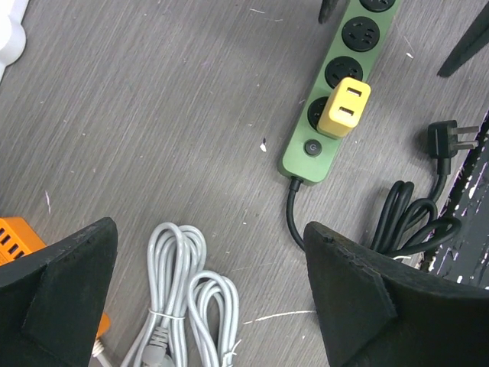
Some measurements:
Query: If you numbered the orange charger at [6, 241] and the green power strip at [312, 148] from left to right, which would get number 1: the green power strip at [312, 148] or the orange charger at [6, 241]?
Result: the orange charger
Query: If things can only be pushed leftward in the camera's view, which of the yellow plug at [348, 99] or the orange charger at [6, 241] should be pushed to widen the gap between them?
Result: the orange charger
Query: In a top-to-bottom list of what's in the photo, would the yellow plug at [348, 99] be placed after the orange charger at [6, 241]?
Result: no
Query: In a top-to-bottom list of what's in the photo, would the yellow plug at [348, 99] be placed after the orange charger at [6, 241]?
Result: no
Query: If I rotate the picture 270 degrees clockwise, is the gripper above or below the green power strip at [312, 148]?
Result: below
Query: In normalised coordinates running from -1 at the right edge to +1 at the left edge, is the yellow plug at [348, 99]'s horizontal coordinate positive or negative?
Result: negative
